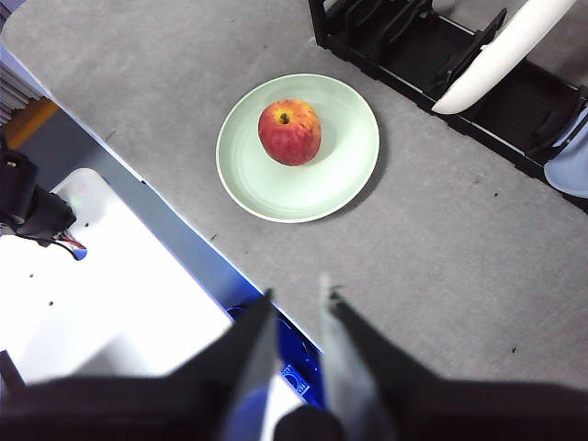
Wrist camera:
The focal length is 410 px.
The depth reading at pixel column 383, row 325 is 439 millimetres.
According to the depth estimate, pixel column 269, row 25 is 590 millimetres from the camera.
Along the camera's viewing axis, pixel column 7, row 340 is 504 millimetres out.
